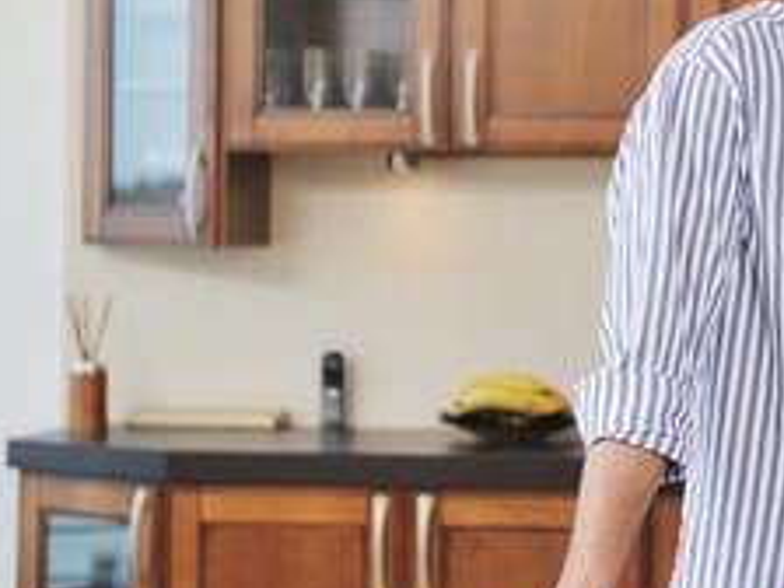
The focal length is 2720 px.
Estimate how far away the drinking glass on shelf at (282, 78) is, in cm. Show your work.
Edges: (280, 48), (280, 108)
Physical size ≈ 12.1 cm
Size in the image = 108 − 48 = 60 px
Distance from the camera = focal length × physical size / size in the image = 2720 × 12.1 / 60 = 548.5 cm
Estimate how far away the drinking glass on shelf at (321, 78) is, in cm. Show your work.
Edges: (316, 46), (320, 110)
Physical size ≈ 12.7 cm
Size in the image = √((320 − 316)² + (110 − 46)²) = 64 px
Distance from the camera = focal length × physical size / size in the image = 2720 × 12.7 / 64 = 539.8 cm
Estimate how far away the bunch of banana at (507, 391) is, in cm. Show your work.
Edges: (448, 400), (571, 401)
Physical size ≈ 24.0 cm
Size in the image = √((571 − 448)² + (401 − 400)²) = 123 px
Distance from the camera = focal length × physical size / size in the image = 2720 × 24.0 / 123 = 530.7 cm
